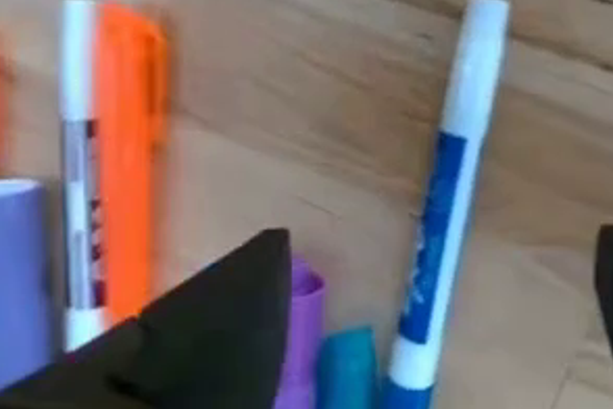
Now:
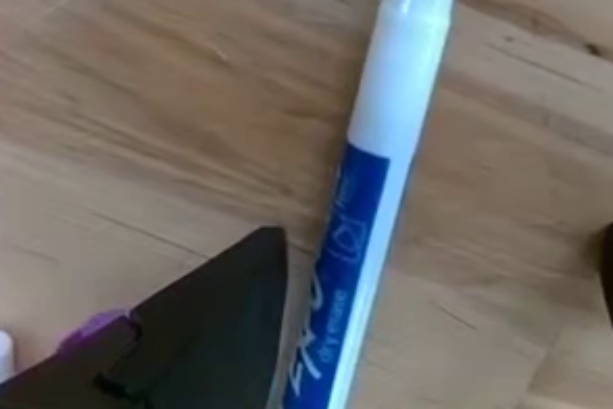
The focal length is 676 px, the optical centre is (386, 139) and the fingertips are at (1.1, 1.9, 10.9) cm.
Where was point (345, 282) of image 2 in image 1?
[439, 229]
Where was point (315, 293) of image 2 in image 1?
[419, 238]
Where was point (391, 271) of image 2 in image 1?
[472, 227]
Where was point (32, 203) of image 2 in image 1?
[239, 181]
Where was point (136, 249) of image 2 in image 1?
[298, 212]
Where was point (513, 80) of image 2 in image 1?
[552, 89]
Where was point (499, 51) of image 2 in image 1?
[541, 70]
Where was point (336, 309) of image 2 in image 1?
[433, 249]
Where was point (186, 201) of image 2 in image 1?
[334, 179]
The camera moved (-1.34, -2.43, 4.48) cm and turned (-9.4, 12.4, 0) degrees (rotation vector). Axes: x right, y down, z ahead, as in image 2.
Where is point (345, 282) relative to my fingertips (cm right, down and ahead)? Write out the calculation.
In image 1: (439, 229)
Lens distortion: small
Corrected for the turn = (439, 229) rotated by (9.4, -12.4, 0) degrees = (292, 117)
Parallax in y = 117 − 282 = -165 px
Pixels from centre = 117 − 139 = -22 px
Depth = (focal length × move down − pixels from centre × move ahead) ÷ parallax = (676 × (-2.43) − (-22) × 4.48) ÷ (-165) = (-1642.68 − (-98.56)) ÷ (-165) = -1544.12 ÷ (-165) = 9.4 cm
Right of the camera = (x − centre x) × depth ÷ focal length = (345 − 386) × 9.4 ÷ 676 = -0.6 cm
Down from the camera = (y − centre y) × depth ÷ focal length = (282 − 139) × 9.4 ÷ 676 = 2.0 cm
Offset = (right, down, depth) − fingertips = (-0.6, 2.0, 9.4) − (1.1, 1.9, 10.9) = (-1.7, 0.1, -1.5) cm
Between the fingers? yes
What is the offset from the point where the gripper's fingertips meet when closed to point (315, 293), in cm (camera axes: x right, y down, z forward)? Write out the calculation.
In image 1: (419, 238)
Lens distortion: small
Corrected for the turn = (419, 238) rotated by (9.4, -12.4, 0) degrees = (272, 127)
Parallax in y = 127 − 293 = -166 px
Pixels from centre = 127 − 139 = -12 px
Depth = (focal length × move down − pixels from centre × move ahead) ÷ parallax = (676 × (-2.43) − (-12) × 4.48) ÷ (-166) = (-1642.68 − (-53.76)) ÷ (-166) = -1588.92 ÷ (-166) = 9.6 cm
Right of the camera = (x − centre x) × depth ÷ focal length = (315 − 386) × 9.6 ÷ 676 = -1.0 cm
Down from the camera = (y − centre y) × depth ÷ focal length = (293 − 139) × 9.6 ÷ 676 = 2.2 cm
Offset = (right, down, depth) − fingertips = (-1.0, 2.2, 9.6) − (1.1, 1.9, 10.9) = (-2.1, 0.3, -1.3) cm
Between the fingers? maybe
